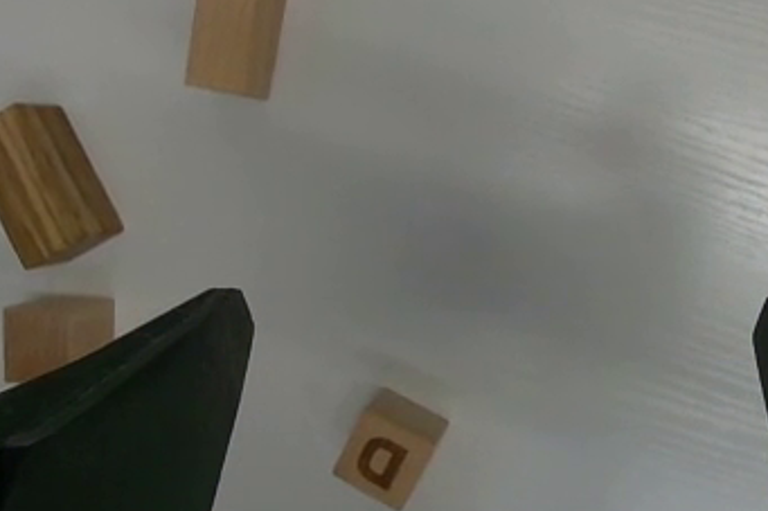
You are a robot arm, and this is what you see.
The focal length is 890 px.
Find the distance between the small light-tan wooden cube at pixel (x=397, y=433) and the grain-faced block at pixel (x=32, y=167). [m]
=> 0.174
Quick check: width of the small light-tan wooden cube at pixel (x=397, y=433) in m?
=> 0.030
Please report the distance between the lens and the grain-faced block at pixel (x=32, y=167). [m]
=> 0.340
